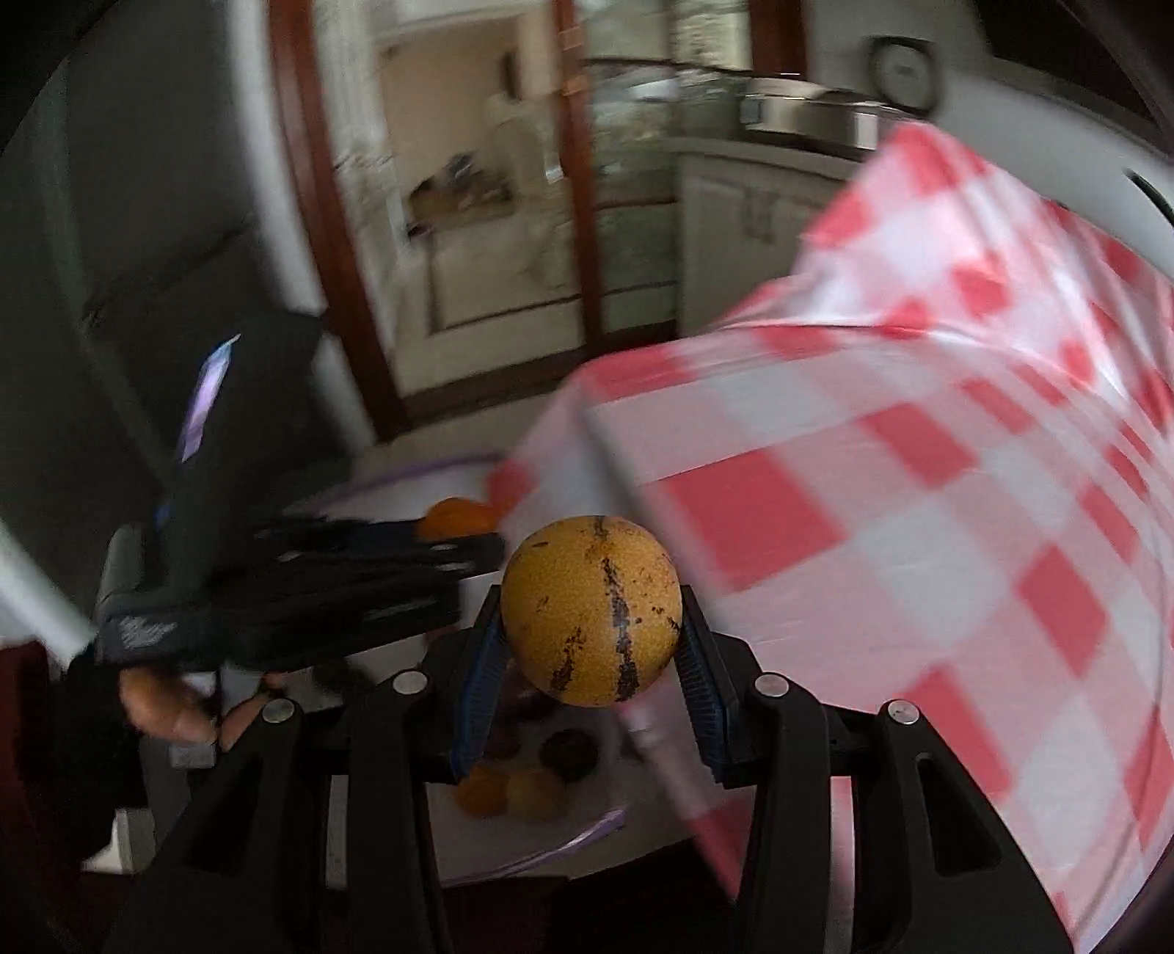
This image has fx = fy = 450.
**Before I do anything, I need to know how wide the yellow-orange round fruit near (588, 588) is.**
around 4.1 centimetres

